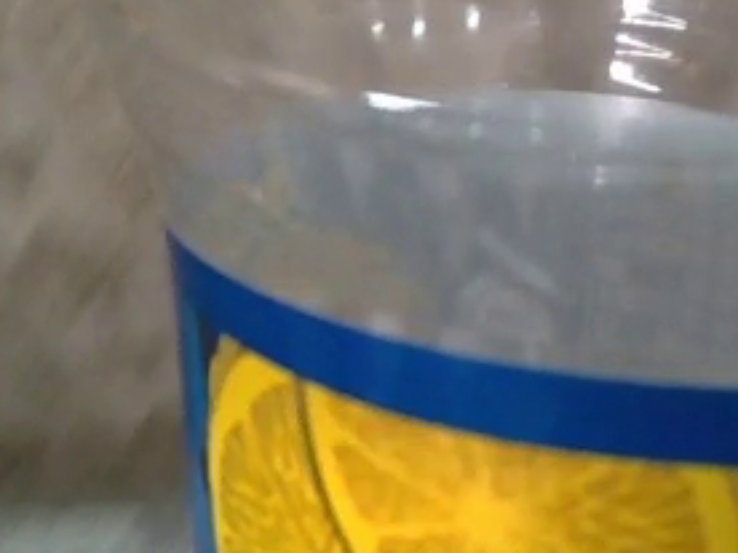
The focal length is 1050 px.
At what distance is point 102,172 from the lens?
533 mm

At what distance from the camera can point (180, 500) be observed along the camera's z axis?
65.8 cm

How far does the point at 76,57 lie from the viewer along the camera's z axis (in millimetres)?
490

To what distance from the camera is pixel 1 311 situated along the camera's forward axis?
62.4 cm

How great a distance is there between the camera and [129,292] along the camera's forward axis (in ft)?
1.926

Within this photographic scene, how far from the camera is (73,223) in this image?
1.841ft

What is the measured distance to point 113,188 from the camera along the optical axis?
53.8cm
